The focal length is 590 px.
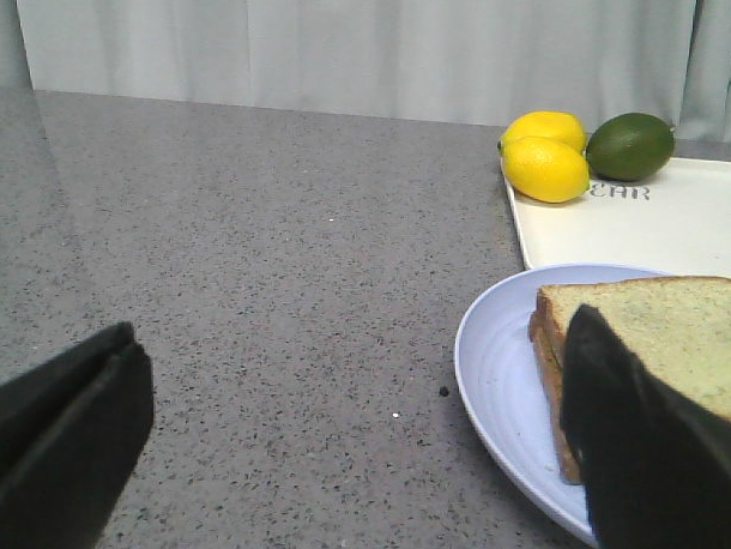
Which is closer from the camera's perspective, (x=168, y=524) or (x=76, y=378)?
(x=76, y=378)

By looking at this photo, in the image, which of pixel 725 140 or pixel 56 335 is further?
pixel 725 140

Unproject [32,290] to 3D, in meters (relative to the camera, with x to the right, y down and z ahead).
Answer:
(-0.227, 0.011, 0.409)

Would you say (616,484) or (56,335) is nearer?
(616,484)

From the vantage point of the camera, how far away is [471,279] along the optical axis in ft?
1.435

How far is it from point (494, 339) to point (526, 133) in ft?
0.878

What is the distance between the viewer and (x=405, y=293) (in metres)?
0.421

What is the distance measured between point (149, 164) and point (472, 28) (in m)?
0.386

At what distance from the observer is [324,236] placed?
48.2cm

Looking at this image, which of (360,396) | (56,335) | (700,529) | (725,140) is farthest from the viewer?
(725,140)

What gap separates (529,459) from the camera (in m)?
0.301

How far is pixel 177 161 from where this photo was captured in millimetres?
598

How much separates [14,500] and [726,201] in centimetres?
62.9

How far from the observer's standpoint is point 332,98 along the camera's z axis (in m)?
0.721

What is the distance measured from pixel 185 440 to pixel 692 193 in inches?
20.20

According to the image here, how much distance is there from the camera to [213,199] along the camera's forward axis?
1.744 feet

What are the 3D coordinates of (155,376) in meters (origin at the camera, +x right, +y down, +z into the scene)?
(-0.121, 0.059, 0.344)

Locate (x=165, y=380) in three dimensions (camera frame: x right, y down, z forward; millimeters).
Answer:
(-114, 60, 342)

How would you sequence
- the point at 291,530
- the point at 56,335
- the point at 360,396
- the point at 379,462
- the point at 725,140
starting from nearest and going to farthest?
1. the point at 291,530
2. the point at 379,462
3. the point at 360,396
4. the point at 56,335
5. the point at 725,140

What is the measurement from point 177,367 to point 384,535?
15.7cm

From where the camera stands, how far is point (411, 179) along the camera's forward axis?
0.583 metres

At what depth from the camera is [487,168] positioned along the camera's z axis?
0.609m

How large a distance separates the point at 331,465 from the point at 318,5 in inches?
21.30
